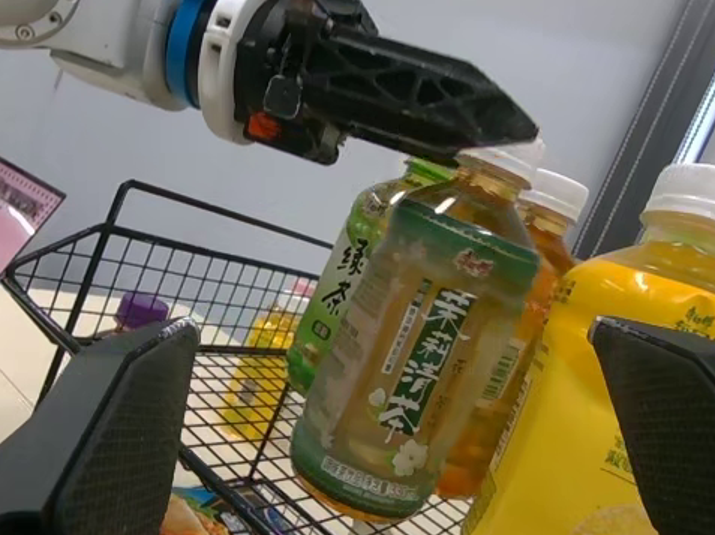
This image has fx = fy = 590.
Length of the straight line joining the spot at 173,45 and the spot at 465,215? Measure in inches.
About 5.4 inches.
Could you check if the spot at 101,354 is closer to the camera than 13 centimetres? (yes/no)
Yes.
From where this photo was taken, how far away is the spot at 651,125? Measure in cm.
About 75.4 centimetres.
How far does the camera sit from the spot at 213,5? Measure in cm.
About 23.5 centimetres.
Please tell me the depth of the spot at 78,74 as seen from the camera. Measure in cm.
About 26.0 centimetres.
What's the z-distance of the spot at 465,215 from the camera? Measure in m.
About 0.201 metres.
